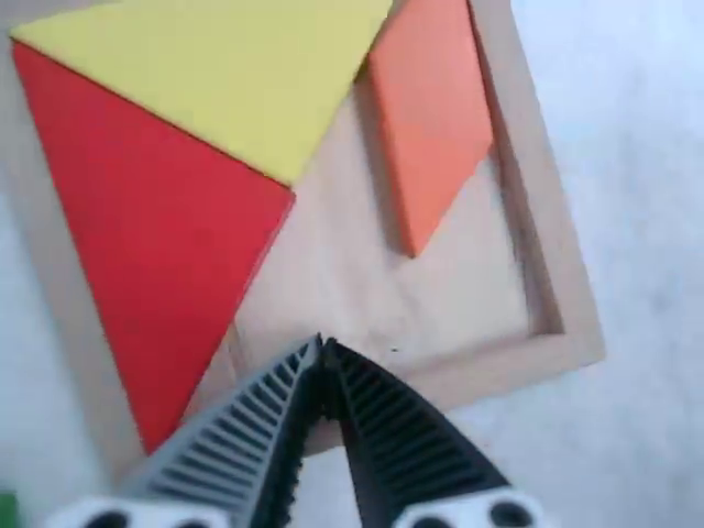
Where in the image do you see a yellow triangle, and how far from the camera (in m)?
(232,77), 0.115 m

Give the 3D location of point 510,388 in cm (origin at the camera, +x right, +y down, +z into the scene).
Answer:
(4.0, 3.1, 12.5)

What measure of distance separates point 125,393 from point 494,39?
12.2cm

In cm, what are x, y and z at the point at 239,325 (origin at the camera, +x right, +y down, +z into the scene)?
(-2.7, 1.4, 11.9)

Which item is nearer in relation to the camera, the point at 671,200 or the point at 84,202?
the point at 84,202

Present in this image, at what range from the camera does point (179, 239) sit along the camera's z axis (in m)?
0.112

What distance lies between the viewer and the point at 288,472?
0.306ft

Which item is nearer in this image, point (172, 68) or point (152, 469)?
point (152, 469)

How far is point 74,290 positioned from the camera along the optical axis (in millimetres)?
111

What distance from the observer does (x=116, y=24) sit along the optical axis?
0.113m

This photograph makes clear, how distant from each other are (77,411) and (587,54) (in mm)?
154

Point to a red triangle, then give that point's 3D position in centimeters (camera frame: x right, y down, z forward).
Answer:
(155,265), at (-4.4, 0.0, 11.2)

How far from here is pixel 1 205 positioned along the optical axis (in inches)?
4.49

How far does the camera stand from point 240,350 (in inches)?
4.68

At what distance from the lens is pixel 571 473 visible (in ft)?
0.428

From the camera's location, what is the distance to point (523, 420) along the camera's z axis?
0.421 ft

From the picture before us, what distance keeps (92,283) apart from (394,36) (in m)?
0.090

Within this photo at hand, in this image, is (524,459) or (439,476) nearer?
(439,476)

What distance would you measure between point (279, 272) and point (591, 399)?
0.087 metres
